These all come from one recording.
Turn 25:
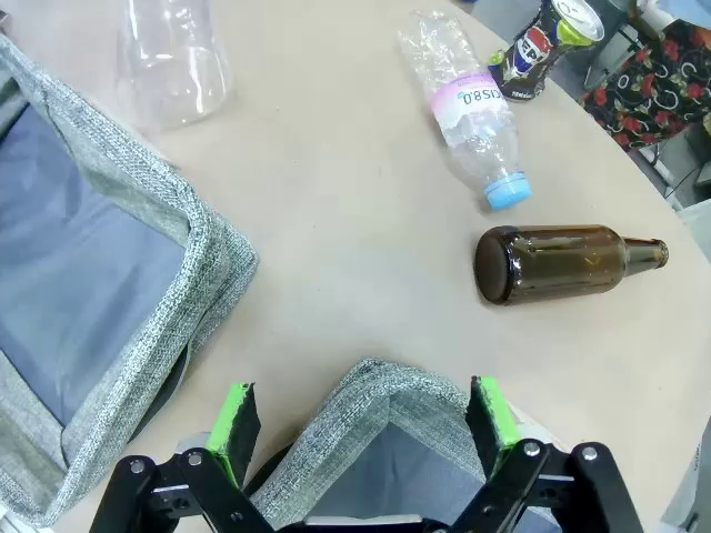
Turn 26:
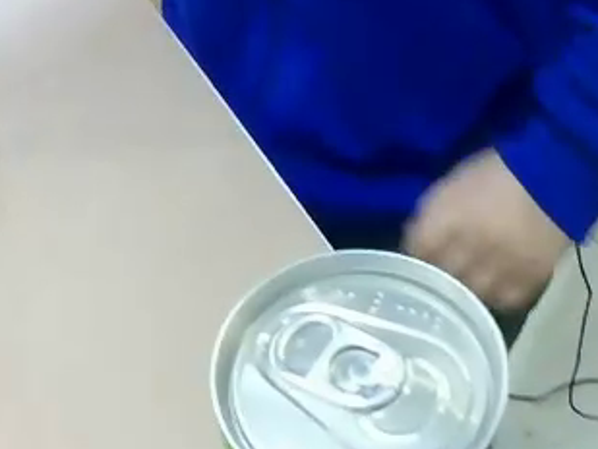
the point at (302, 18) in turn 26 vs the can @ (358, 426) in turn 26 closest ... can @ (358, 426) in turn 26
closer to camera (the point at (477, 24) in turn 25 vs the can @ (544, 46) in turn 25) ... can @ (544, 46) in turn 25
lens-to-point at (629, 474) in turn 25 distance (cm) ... 28.1
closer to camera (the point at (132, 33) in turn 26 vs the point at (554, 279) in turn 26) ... point at (132, 33) in turn 26
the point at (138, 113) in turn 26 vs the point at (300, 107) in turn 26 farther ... point at (300, 107) in turn 26
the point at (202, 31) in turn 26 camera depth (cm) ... 47.0
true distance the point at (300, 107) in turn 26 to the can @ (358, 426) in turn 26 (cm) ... 36.2
